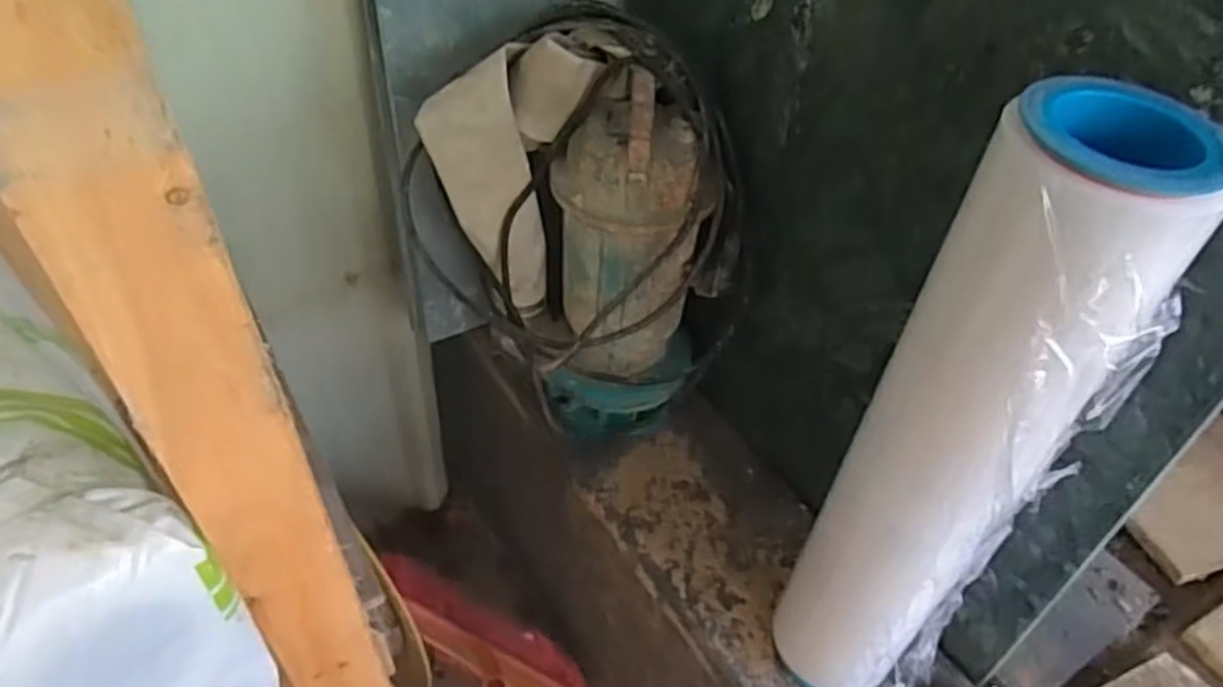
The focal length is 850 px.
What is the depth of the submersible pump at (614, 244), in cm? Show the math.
Edges: (634, 64), (627, 430)
Real span: about 34.6 cm
Span in pixels = sqrt((634 - 627)^2 + (430 - 64)^2) = 366 px
Depth = focal length * real span / span in pixels = 850 * 34.6 / 366 = 80.4 cm
